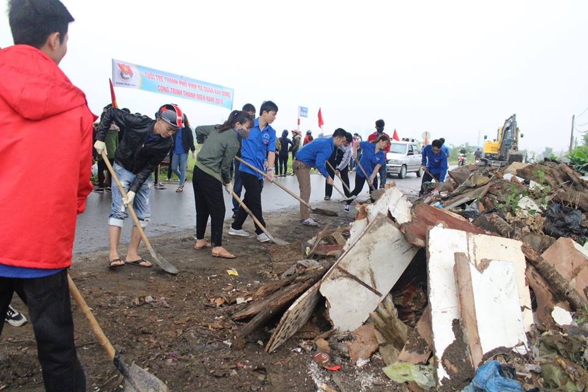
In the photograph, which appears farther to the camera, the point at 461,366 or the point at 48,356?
the point at 461,366

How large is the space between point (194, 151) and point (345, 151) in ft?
11.9

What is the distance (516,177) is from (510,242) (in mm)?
4398

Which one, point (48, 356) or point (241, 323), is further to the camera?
point (241, 323)

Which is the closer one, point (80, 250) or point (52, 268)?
point (52, 268)

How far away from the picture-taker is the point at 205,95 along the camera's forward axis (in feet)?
48.5

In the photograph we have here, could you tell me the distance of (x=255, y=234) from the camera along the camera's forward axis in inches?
246

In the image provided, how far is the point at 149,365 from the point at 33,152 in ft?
5.19

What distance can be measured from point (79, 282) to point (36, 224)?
2.37 m

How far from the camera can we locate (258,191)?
5.89 meters

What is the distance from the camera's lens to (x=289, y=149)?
1708 centimetres

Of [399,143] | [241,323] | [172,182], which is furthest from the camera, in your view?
[399,143]

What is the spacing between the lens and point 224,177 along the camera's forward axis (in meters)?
5.14

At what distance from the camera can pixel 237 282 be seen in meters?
4.19

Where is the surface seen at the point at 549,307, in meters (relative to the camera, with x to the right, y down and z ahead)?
(1.91, 0.84, 3.10)

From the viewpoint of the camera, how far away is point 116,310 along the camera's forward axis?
323 cm

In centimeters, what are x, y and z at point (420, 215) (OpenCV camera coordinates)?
(104, 16, 340)

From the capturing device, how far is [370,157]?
957cm

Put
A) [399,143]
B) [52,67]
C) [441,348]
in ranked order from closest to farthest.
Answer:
1. [52,67]
2. [441,348]
3. [399,143]

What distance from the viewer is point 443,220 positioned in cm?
344

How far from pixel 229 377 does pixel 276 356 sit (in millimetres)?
382

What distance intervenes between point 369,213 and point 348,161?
6074 millimetres

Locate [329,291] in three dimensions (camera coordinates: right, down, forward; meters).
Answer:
(0.26, 0.70, 3.04)
